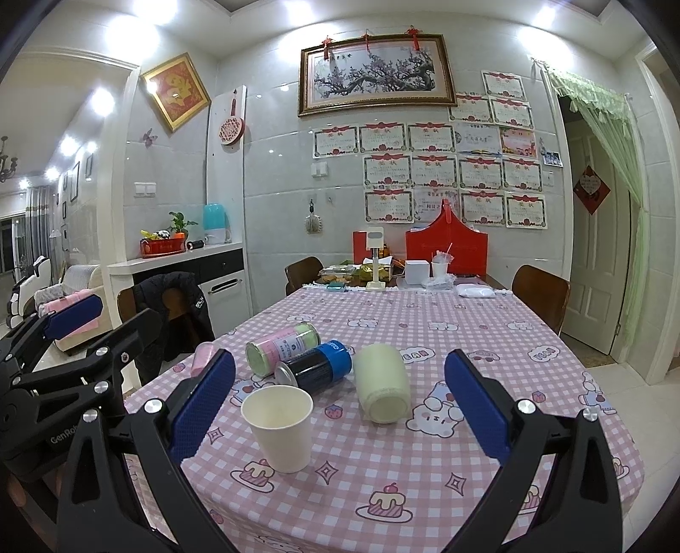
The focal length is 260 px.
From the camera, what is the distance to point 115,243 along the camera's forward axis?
1.017m

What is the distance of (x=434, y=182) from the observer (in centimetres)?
130.1

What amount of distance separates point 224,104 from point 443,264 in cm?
184.5

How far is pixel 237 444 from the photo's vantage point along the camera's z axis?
0.869 feet

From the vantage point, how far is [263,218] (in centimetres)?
163.4

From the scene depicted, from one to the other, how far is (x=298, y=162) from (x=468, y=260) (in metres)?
1.122

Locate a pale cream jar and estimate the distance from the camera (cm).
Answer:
(382, 388), 29.5 cm

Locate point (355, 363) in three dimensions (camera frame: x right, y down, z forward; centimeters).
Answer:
(2.6, 12.7, 37.2)

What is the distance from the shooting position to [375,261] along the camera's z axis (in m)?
0.978

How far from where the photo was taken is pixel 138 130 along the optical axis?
1.018 m

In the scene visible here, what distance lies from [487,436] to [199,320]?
1.223m

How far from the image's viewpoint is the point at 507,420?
6.3 cm

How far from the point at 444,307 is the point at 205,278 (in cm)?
124.8

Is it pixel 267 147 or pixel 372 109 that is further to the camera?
pixel 267 147

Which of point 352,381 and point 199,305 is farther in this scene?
point 199,305

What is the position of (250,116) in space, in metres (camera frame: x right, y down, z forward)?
(-0.610, -1.118, 1.509)

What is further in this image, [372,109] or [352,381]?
[372,109]

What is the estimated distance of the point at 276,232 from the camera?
1.629 meters
